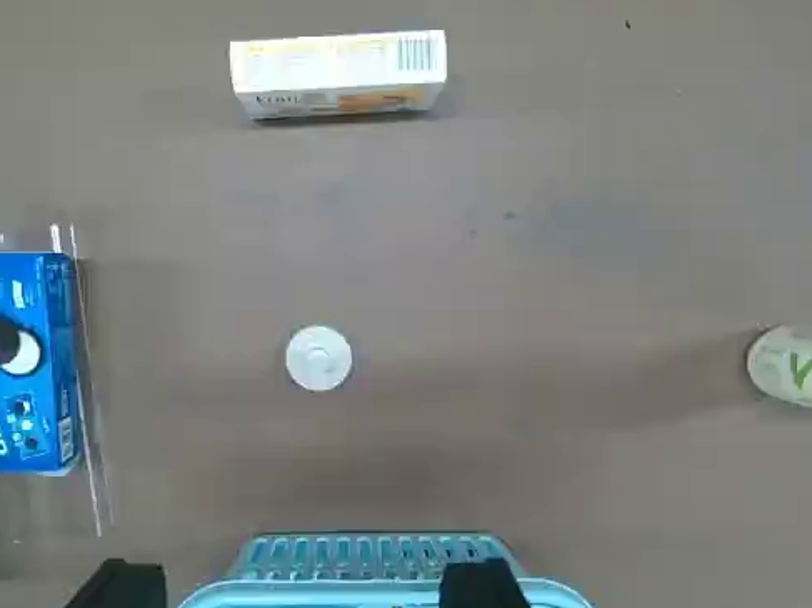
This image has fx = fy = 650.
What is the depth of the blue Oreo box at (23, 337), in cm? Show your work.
Actual size ≈ 17.5 cm
Opposite edges: (20, 252), (29, 472)
Size in pixels = √((29 - 20)² + (472 - 252)²) = 220 px
Depth = focal length × actual size / size in pixels = 650 × 17.5 / 220 = 51.7 cm
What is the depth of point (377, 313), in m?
0.589
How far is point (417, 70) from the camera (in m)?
0.465
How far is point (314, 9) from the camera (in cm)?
54.6
